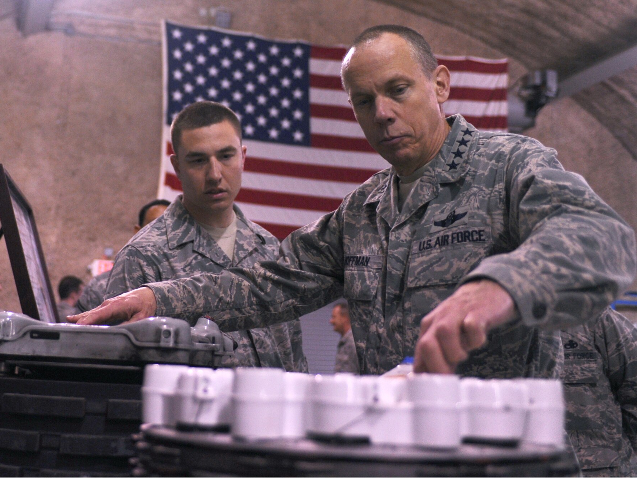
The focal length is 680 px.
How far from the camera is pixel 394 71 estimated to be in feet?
4.76

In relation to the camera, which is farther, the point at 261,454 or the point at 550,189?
the point at 550,189

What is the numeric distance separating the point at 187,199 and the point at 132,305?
3.43ft

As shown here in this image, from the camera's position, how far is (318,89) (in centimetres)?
743

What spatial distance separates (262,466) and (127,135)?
802 cm

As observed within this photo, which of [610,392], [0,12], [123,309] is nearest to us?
[123,309]

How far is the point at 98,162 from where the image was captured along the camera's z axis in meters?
8.03

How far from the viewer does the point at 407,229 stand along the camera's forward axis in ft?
4.77

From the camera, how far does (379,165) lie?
23.8 feet

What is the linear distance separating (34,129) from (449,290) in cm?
762

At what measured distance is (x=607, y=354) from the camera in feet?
10.3

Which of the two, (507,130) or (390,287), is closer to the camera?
(390,287)

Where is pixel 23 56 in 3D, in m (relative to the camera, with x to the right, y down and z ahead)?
(-3.49, -2.15, 7.95)

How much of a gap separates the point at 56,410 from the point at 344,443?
0.45m

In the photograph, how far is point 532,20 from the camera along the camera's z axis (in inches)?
326

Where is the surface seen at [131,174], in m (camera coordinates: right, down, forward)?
(-2.27, -0.78, 8.15)

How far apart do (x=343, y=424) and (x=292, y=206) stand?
6288 mm

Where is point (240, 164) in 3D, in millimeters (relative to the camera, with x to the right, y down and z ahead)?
(-276, -266, 2395)

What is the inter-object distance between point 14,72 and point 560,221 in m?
8.20

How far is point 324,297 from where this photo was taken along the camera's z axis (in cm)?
162

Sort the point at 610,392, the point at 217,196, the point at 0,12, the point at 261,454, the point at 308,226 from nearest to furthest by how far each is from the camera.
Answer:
1. the point at 261,454
2. the point at 308,226
3. the point at 217,196
4. the point at 610,392
5. the point at 0,12

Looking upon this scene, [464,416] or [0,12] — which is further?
[0,12]

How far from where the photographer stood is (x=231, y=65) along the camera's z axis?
7415 millimetres
